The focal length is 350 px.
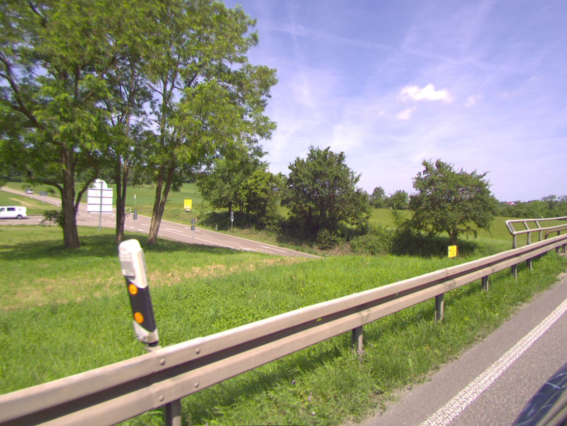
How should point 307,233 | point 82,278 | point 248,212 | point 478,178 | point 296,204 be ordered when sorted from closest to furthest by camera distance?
point 82,278
point 478,178
point 296,204
point 307,233
point 248,212

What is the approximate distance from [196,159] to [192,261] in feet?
17.4

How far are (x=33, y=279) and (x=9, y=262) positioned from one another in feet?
16.6

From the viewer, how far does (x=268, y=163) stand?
5498cm

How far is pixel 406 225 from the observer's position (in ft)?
128

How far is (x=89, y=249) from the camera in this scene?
692 inches

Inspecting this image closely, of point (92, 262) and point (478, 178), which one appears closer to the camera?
point (92, 262)

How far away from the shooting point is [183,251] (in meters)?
18.6

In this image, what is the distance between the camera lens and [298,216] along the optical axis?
153ft

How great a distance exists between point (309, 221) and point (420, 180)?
51.9ft

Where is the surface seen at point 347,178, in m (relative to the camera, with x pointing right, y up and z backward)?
(7.25, 3.83, -40.27)

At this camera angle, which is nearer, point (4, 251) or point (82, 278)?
point (82, 278)

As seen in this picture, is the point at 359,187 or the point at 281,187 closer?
the point at 359,187

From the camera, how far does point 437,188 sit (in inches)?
1296

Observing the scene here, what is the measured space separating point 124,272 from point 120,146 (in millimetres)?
6232

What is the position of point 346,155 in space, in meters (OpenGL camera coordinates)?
(7.72, 6.71, -43.09)

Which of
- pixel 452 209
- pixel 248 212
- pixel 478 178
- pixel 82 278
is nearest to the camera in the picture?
pixel 82 278

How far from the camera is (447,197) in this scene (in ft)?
110

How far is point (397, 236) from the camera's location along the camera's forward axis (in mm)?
38196

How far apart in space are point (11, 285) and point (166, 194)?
11.8 m

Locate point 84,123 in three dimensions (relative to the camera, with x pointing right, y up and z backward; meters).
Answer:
(-6.98, 3.02, -12.11)

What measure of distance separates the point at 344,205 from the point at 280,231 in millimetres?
11204

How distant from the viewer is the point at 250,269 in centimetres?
1140
